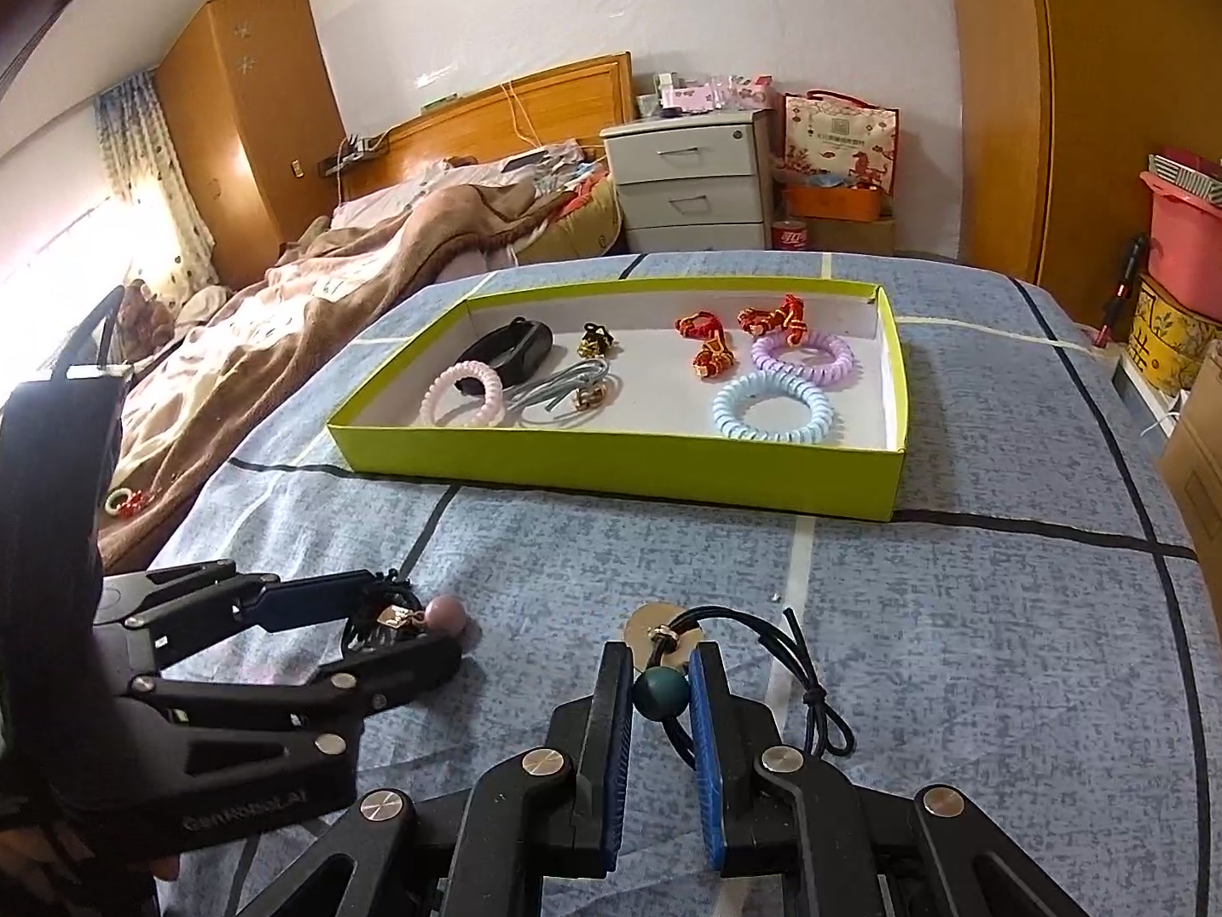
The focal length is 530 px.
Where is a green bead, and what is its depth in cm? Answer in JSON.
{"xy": [661, 693], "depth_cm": 11.9}
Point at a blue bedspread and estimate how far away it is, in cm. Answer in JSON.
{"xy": [1016, 642], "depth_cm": 13.6}
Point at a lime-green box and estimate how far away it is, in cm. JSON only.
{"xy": [651, 443], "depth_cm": 18.2}
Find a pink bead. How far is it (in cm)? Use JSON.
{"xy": [443, 616], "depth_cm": 17.0}
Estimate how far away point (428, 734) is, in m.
0.150
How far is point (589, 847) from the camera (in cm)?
6.4
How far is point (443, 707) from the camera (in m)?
0.157
